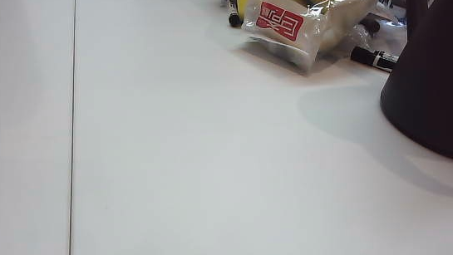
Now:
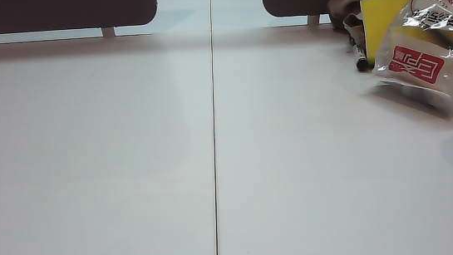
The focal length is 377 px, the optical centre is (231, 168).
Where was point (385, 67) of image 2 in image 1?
[253, 23]
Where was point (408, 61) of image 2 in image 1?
[273, 17]
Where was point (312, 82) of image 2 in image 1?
[185, 34]
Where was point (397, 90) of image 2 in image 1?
[264, 47]
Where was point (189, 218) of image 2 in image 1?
[41, 174]
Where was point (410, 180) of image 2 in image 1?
[269, 131]
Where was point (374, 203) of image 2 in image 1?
[236, 152]
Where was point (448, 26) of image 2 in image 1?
out of view
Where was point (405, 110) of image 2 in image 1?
[270, 67]
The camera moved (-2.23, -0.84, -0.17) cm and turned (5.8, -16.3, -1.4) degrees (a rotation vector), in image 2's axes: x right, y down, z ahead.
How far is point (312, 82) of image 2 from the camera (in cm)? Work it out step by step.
Match in image 1: (185, 34)
Lens distortion: small
Without the rotation = (185, 34) rotated by (-5.8, 16.3, 1.4) degrees = (296, 75)
Shift in x = 296 − 312 = -16 px
Pixels from centre = 296 − 231 = 65 px
Depth = (focal length × move right − pixels from centre × move ahead) ÷ shift = (377 × (-2.23) − 65 × (-0.17)) ÷ (-16) = (-840.71 − (-11.05)) ÷ (-16) = -829.66 ÷ (-16) = 51.9 cm
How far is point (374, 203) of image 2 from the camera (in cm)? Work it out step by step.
Match in image 1: (236, 152)
Lens distortion: small
Without the rotation = (236, 152) rotated by (-5.8, 16.3, 1.4) degrees = (347, 192)
Shift in x = 347 − 374 = -27 px
Pixels from centre = 347 − 231 = 116 px
Depth = (focal length × move right − pixels from centre × move ahead) ÷ shift = (377 × (-2.23) − 116 × (-0.17)) ÷ (-27) = (-840.71 − (-19.72)) ÷ (-27) = -820.99 ÷ (-27) = 30.4 cm
